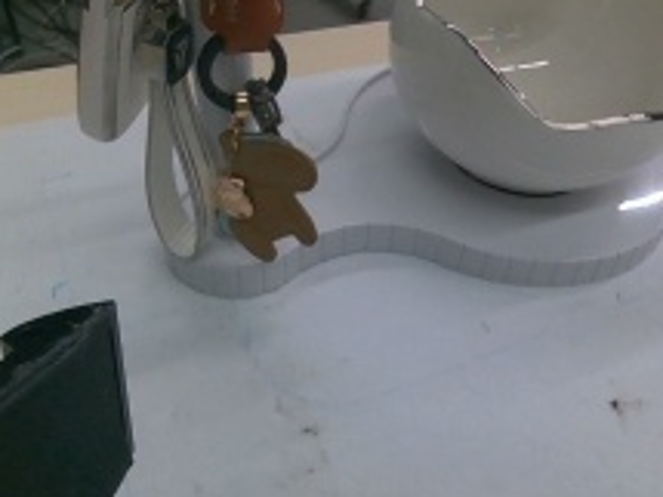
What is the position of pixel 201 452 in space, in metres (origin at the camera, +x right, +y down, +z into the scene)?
(-0.043, 0.068, 0.222)

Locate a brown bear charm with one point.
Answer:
[266,192]

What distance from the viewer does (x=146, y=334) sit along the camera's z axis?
25.5 centimetres

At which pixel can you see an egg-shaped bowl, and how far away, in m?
(550, 63), 0.328 m

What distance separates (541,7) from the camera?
1.060 feet

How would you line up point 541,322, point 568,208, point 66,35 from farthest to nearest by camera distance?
point 66,35
point 568,208
point 541,322

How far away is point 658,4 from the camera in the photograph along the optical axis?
0.29 m

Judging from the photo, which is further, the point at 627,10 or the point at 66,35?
the point at 66,35

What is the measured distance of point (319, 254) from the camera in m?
0.28

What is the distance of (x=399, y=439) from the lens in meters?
0.23

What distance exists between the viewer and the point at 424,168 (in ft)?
1.03

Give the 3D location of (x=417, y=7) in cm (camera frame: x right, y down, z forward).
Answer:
(3.4, -9.1, 26.0)

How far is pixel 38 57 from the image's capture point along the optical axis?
5.155 feet

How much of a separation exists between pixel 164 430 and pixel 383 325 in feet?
0.30

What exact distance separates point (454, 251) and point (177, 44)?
139 millimetres

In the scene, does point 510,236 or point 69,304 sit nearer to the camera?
point 69,304

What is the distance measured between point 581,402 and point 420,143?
146 mm

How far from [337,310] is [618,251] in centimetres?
12.5

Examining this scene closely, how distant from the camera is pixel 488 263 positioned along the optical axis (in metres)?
0.28

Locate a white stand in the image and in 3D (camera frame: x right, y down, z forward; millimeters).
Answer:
[420,248], at (39, 0, 288)
